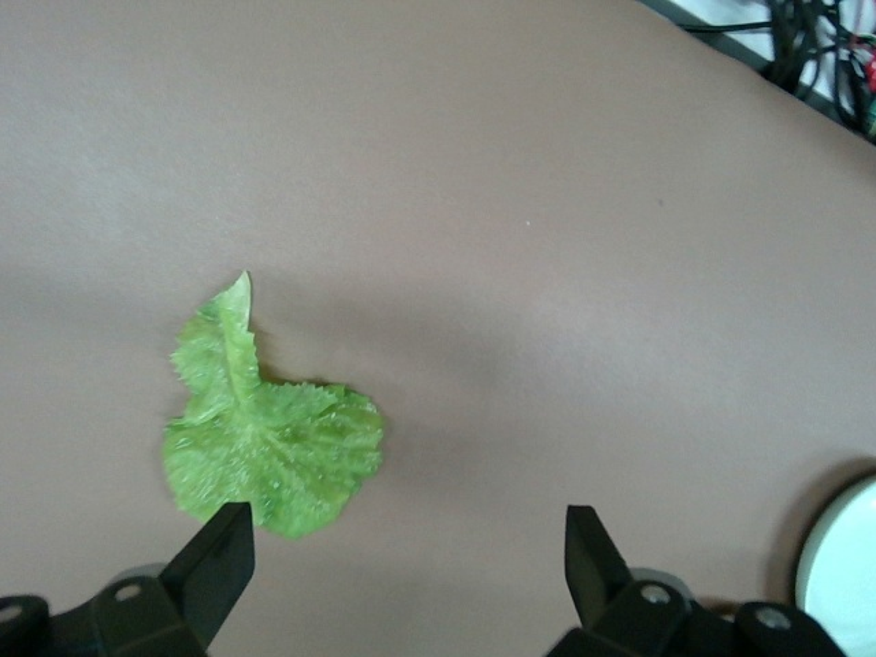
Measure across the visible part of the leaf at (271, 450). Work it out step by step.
Physical size ≈ 14.7 cm
Opposite edges: (175, 352), (336, 516)
Size in the image = √((336 - 175)² + (516 - 352)²) = 230 px
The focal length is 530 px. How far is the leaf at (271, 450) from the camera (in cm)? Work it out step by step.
Depth = focal length × physical size / size in the image = 530 × 14.7 / 230 = 33.9 cm
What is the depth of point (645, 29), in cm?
37.0
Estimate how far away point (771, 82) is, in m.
0.400
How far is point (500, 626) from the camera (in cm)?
40.3
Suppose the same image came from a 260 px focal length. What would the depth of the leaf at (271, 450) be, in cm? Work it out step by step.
Depth = focal length × physical size / size in the image = 260 × 14.7 / 230 = 16.6 cm
